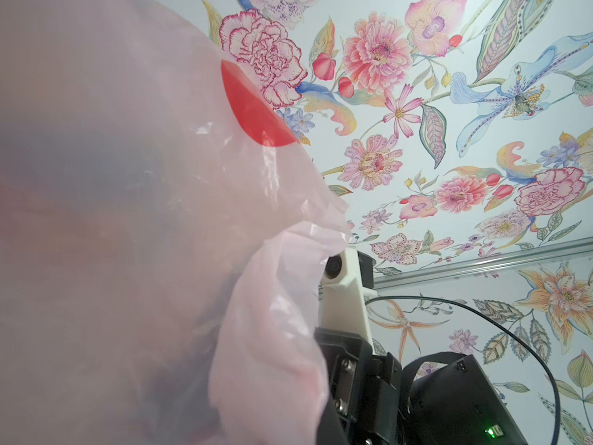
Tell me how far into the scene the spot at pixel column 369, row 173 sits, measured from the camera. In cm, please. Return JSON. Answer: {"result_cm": 63.0}
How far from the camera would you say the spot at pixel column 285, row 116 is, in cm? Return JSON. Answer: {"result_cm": 52.3}
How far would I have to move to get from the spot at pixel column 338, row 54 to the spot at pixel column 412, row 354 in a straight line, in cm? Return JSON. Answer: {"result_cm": 79.0}
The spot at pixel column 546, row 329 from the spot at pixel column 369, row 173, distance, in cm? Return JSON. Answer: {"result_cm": 64.3}
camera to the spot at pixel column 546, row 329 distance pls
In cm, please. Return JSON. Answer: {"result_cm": 72.4}
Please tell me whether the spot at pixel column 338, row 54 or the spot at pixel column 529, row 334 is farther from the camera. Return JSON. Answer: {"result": "spot at pixel column 529, row 334"}
